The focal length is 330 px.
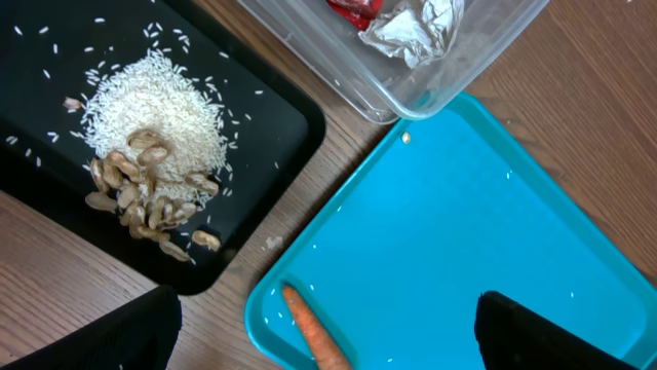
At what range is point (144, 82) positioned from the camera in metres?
0.26

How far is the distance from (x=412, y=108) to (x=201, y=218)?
0.20 meters

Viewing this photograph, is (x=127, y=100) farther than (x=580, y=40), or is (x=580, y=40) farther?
(x=580, y=40)

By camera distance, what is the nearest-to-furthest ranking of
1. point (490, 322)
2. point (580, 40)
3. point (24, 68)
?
1. point (490, 322)
2. point (24, 68)
3. point (580, 40)

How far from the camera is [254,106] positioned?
283mm

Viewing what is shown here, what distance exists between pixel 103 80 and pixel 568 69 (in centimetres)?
42.1

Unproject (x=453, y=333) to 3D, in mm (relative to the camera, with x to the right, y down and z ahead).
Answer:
(130, 154, 348)

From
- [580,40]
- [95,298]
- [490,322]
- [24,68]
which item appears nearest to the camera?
[490,322]

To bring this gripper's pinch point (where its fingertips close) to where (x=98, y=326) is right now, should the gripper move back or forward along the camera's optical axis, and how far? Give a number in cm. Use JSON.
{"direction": "back", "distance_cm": 2.8}

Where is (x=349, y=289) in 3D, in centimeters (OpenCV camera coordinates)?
(1.9, 9.9, 32.1)

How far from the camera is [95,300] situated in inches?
11.44

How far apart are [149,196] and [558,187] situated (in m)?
0.38

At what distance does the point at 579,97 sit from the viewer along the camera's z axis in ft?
1.09

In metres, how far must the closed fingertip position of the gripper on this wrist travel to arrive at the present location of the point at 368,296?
0.24

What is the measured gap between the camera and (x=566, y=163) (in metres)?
0.34

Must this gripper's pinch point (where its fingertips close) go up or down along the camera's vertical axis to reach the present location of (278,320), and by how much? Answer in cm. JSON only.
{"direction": "down", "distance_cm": 9.3}

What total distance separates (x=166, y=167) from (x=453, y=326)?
1.040 feet

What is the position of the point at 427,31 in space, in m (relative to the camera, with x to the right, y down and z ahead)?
(0.073, -0.115, 0.247)

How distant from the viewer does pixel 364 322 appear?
0.33 metres

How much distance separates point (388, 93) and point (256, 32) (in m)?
0.15

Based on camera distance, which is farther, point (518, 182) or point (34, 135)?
point (518, 182)

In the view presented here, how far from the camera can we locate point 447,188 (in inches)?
12.64

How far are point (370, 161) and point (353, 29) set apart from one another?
114 mm

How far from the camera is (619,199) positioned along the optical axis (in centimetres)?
35.8

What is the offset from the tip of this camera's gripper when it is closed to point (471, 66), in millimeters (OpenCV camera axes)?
(89, -108, 110)

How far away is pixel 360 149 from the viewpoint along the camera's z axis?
0.31 meters

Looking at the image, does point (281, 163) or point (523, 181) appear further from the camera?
point (523, 181)
